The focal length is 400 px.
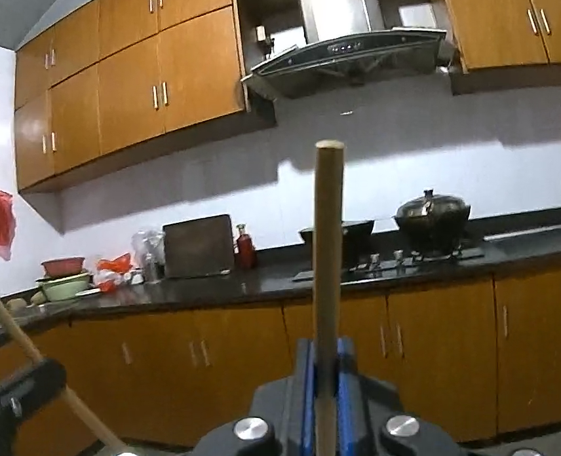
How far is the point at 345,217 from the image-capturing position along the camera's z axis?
1951 millimetres

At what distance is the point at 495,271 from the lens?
123.2 centimetres

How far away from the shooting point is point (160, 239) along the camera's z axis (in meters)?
2.204

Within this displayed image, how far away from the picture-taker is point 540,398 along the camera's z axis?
1194 millimetres

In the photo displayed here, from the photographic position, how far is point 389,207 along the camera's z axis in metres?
1.883

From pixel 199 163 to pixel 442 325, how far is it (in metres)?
1.516

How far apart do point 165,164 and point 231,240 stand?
0.621m

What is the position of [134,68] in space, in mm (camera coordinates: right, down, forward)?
(-753, -809, 1843)

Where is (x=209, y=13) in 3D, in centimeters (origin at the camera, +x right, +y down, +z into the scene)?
(-35.8, -101.7, 170.3)

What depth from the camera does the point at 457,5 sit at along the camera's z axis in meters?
1.380

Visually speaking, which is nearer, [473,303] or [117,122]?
[473,303]

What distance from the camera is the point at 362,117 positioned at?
1.902m

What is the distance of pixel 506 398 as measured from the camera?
1.237 meters

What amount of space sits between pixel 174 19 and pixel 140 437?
2.077m

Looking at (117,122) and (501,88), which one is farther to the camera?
(117,122)

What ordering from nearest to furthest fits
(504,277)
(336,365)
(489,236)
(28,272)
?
(336,365) < (504,277) < (489,236) < (28,272)

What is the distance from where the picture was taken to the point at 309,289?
1434 millimetres

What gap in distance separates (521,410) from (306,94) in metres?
1.727

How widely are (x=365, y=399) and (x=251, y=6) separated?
2117 mm

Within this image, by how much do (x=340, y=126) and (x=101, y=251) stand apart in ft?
5.477

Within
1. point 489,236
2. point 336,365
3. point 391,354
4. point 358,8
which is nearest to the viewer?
point 336,365

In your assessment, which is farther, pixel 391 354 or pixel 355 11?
pixel 355 11

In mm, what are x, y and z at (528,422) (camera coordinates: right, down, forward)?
(950, 756, 1212)
